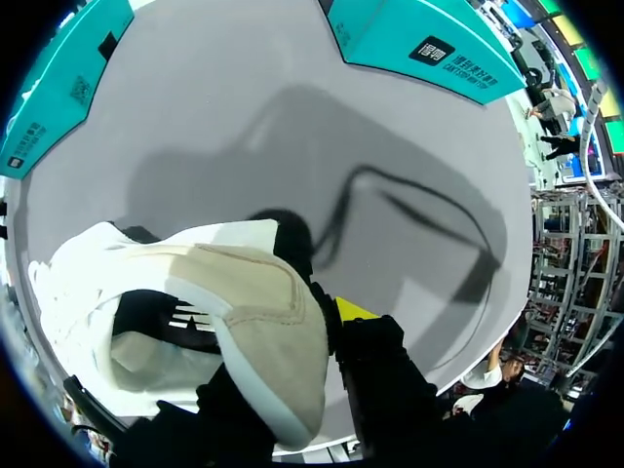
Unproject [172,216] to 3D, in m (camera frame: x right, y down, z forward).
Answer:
(-0.145, -0.007, 0.172)

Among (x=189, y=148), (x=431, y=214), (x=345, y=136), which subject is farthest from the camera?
(x=431, y=214)

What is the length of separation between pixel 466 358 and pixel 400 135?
0.466m

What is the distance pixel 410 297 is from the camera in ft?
0.776

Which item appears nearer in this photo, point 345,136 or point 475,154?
point 345,136

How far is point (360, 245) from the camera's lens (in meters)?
0.218

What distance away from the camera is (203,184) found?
0.180 metres

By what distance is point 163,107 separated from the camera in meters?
0.163

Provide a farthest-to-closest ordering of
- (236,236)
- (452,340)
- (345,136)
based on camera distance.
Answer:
1. (452,340)
2. (345,136)
3. (236,236)

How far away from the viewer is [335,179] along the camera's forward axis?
21.2 centimetres

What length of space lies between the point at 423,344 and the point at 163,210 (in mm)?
386

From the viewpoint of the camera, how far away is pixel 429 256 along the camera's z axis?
24.3 cm

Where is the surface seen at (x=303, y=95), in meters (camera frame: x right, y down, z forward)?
(-0.015, -0.147, 0.203)

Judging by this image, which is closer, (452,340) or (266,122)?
(266,122)

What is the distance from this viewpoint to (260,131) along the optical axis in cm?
19.3

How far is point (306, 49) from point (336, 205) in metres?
0.217

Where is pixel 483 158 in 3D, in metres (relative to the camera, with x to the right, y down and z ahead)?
(0.314, -0.124, 0.281)

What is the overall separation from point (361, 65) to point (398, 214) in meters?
0.212

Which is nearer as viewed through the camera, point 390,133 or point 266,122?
point 266,122

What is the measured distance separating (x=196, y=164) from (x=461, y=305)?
0.427 m

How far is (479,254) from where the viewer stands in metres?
0.275

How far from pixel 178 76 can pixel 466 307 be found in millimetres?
558

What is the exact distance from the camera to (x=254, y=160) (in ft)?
0.630
